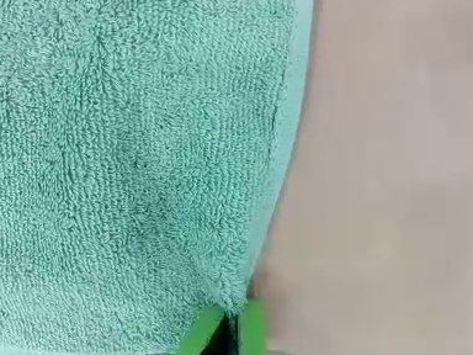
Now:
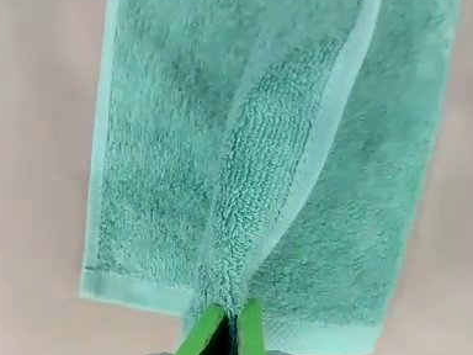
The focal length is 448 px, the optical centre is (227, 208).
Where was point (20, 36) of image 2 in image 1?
out of view
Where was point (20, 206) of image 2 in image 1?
out of view
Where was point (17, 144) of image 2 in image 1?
out of view
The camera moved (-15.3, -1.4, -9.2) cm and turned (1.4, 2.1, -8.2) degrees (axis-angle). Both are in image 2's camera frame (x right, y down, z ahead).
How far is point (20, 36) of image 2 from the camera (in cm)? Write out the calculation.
Match in image 1: out of view, so can't triangulate
Depth ≈ 19.0 cm
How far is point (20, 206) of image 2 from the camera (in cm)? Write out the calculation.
Match in image 1: out of view, so can't triangulate
Depth ≈ 21.3 cm
